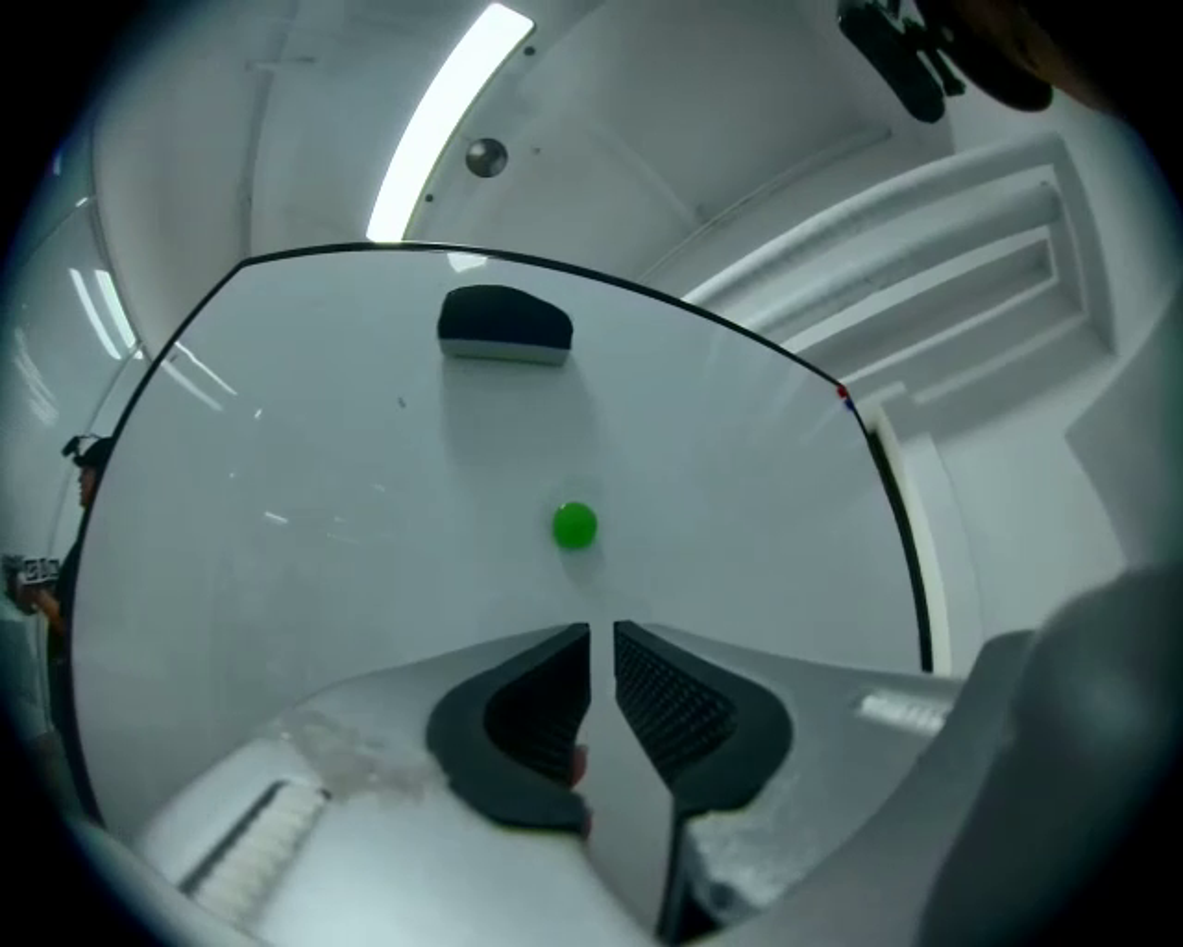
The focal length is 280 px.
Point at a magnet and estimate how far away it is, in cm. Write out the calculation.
Position in the image: (573, 526)
Edges: (551, 525), (597, 525)
Apparent size = 597 − 551 = 46 px
True size ≈ 3.0 cm
Depth = focal length × true size ÷ apparent size = 280 × 3.0 ÷ 46 = 18.3 cm
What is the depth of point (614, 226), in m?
1.21
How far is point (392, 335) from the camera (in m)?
0.20
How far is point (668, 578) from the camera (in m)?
0.19
